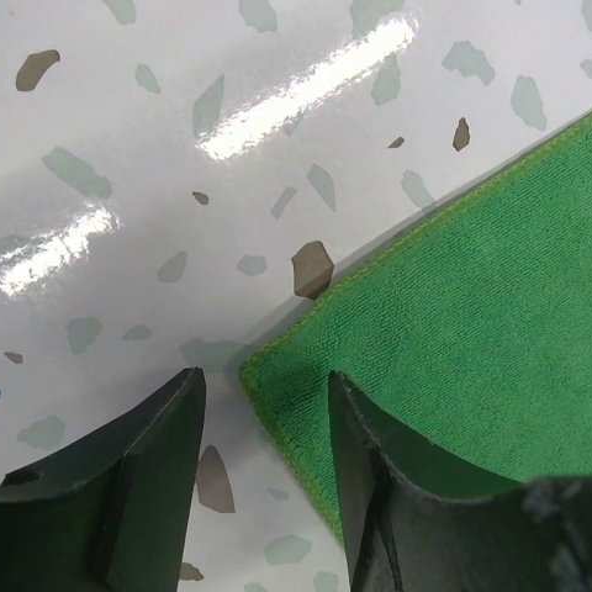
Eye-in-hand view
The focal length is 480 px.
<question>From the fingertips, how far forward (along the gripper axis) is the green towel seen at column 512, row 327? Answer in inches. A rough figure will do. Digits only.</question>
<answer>1</answer>
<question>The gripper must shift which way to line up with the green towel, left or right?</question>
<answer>right</answer>
